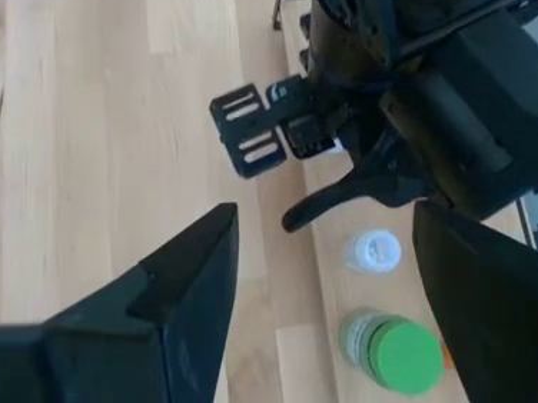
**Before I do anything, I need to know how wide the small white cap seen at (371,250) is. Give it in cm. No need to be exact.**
About 4 centimeters, judging by the image.

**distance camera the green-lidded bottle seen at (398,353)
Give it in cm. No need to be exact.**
Close to 30 centimeters.

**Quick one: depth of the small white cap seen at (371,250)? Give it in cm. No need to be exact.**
Around 36 centimeters.

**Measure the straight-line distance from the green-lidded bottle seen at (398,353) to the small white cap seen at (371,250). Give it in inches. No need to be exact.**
About 3 inches.

